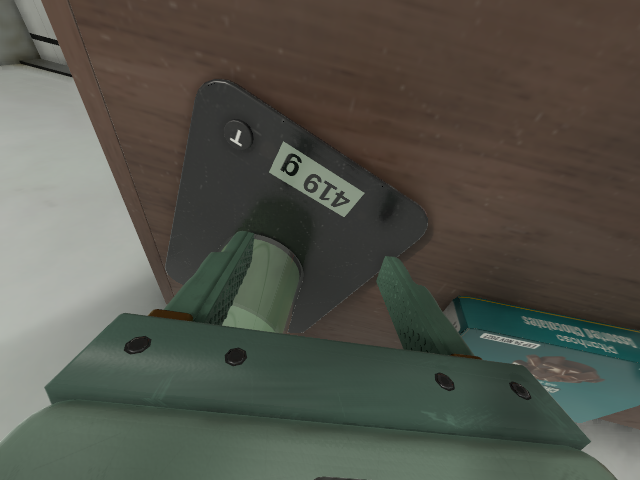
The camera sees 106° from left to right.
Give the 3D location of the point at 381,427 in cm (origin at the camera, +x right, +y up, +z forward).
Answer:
(1.2, -3.8, 4.9)

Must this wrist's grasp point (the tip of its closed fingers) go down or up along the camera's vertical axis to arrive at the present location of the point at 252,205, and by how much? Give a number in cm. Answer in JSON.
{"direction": "up", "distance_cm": 3.7}

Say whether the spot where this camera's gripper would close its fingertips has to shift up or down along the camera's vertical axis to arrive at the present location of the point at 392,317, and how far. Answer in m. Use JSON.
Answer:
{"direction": "down", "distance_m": 0.029}

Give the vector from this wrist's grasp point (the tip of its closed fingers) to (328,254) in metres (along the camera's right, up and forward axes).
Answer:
(0.008, -0.001, 0.048)

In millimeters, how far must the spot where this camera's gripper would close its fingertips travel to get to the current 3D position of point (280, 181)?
58

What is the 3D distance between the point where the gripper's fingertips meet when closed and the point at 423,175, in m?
0.090

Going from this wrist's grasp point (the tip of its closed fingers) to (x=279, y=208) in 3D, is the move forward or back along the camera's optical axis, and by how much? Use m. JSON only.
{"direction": "forward", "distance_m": 0.027}

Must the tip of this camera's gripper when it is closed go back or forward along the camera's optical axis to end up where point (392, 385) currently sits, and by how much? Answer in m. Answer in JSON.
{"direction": "back", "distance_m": 0.096}

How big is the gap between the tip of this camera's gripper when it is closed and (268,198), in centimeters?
5.9

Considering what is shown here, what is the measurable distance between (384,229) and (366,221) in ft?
0.048

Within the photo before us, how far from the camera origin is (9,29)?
88.4cm

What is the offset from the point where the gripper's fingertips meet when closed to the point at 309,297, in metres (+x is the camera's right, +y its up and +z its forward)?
(-0.010, -0.046, 0.091)

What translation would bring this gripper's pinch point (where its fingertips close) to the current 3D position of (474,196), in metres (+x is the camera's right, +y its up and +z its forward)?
(0.107, 0.041, 0.014)

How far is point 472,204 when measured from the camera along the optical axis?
171 mm

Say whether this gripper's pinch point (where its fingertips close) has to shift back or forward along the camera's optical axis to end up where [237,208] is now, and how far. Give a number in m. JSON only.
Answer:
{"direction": "forward", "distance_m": 0.033}

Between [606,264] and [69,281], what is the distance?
60.6 centimetres

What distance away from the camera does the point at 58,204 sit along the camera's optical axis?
1.497ft

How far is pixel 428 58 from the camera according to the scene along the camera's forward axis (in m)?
0.124

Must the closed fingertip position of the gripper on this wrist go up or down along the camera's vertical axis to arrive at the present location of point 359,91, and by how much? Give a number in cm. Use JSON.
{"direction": "up", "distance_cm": 9.6}

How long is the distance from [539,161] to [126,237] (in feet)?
1.821
